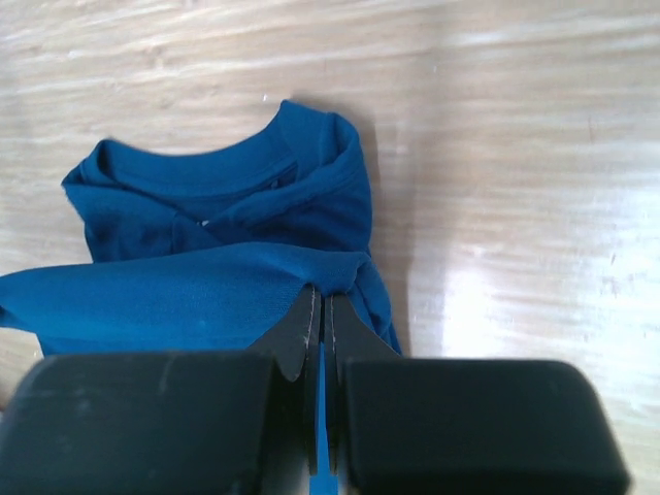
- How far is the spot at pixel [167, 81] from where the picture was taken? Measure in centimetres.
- I'd say 22.8 cm.
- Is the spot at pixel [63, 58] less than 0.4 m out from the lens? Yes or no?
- yes
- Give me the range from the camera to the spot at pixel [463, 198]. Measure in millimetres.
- The camera is 183 mm from the spot at pixel [463, 198].
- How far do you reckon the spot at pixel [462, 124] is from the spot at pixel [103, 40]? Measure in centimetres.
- About 21.4 cm.
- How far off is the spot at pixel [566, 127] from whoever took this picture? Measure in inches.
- Close to 6.3 in.
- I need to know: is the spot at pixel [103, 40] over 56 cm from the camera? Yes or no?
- no
